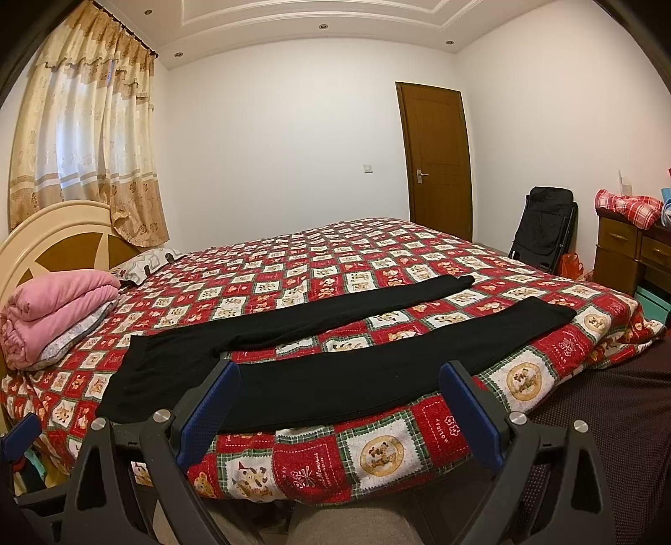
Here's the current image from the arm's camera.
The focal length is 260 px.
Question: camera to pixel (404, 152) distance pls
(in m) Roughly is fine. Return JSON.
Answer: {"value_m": 2.45}

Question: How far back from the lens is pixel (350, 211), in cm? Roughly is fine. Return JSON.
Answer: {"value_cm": 257}

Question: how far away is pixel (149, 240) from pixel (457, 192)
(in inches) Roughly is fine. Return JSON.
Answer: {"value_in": 124}

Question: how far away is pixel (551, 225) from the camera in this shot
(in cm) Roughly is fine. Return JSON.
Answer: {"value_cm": 153}

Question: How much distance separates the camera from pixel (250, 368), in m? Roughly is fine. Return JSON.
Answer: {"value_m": 0.40}

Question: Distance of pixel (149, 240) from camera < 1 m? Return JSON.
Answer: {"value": false}

